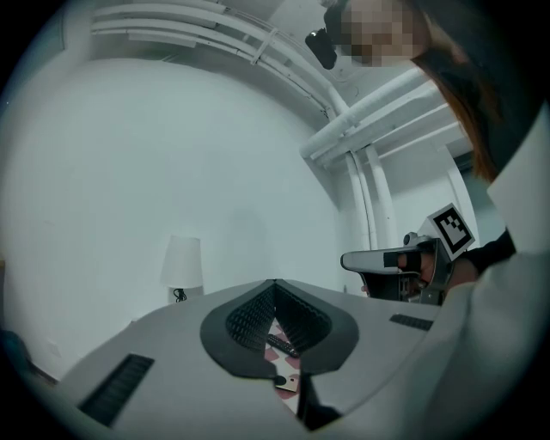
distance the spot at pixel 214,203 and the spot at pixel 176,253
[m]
0.326 metres

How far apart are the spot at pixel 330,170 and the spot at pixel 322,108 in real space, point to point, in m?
0.777 metres

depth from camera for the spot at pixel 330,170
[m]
1.366 metres

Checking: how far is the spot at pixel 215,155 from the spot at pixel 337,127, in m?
0.906 metres

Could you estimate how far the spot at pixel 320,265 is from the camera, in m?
0.958 metres

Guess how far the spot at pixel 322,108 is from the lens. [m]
1.214 metres

